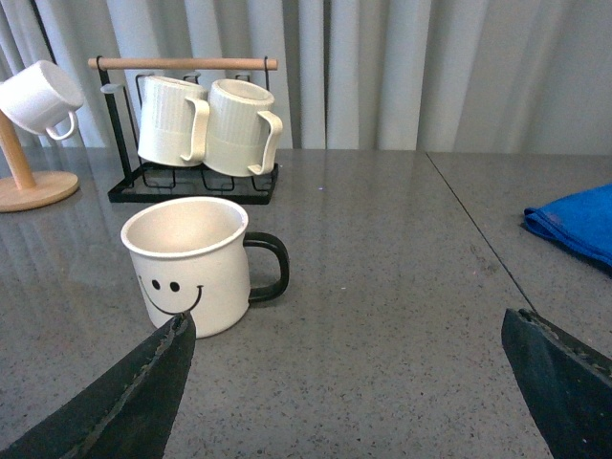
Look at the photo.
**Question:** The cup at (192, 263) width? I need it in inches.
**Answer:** approx. 4.3in

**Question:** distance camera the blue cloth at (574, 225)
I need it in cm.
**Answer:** approx. 42.2cm

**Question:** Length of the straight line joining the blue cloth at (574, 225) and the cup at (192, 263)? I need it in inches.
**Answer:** approx. 16.2in

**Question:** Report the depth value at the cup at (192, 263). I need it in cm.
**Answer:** approx. 26.5cm

